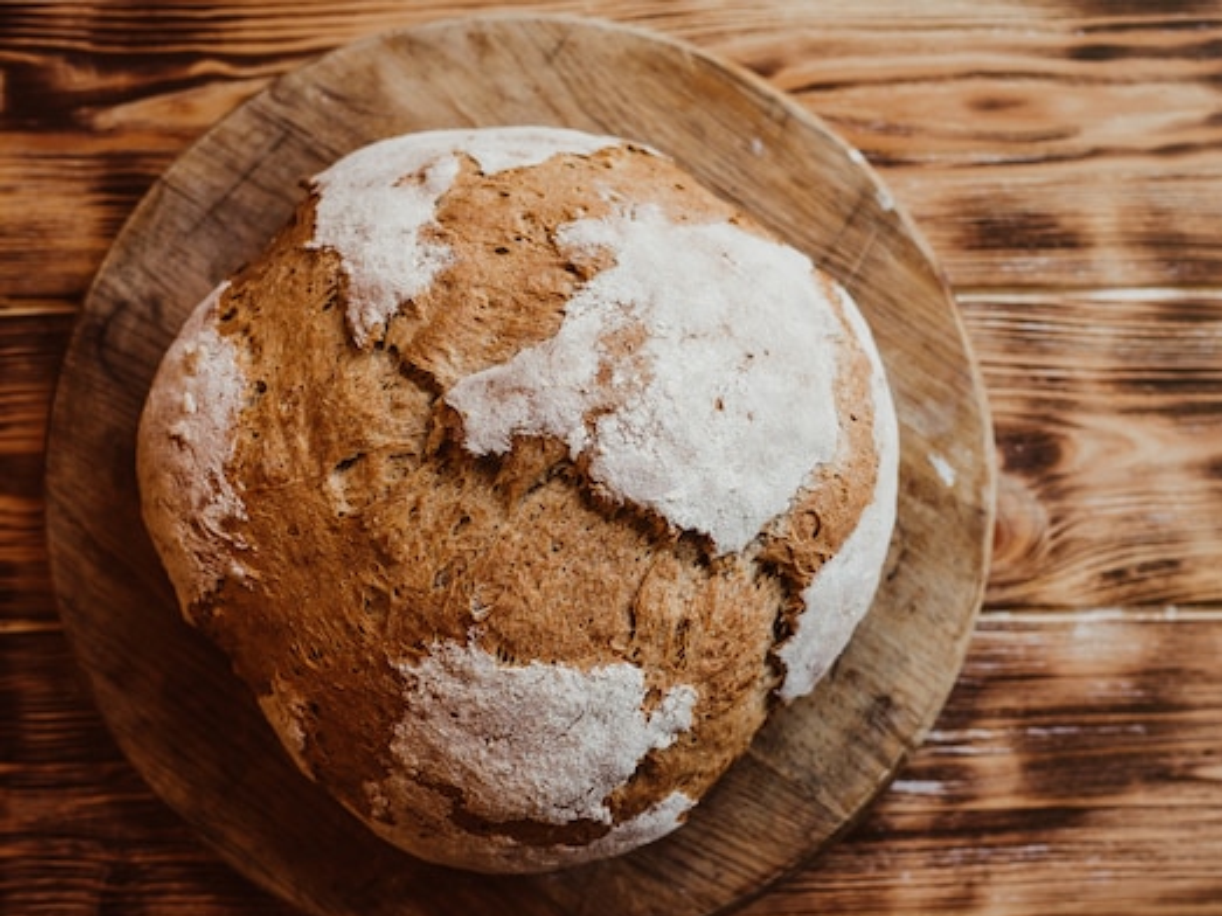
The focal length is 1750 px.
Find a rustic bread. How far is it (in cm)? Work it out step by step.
Location: (524, 487)
Edge pixels: (146, 410), (882, 564)
Span in the image = √((882 - 146)² + (564 - 410)²) = 752 px
Actual span ≈ 23.5 cm
Distance = focal length × actual span / span in the image = 1750 × 23.5 / 752 = 54.7 cm
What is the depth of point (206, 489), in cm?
54.8
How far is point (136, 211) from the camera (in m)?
0.635
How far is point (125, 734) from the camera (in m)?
0.634
